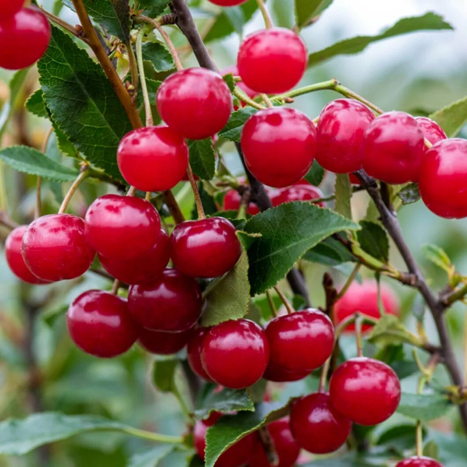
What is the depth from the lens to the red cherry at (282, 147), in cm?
56.7
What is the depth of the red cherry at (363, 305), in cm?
92.9
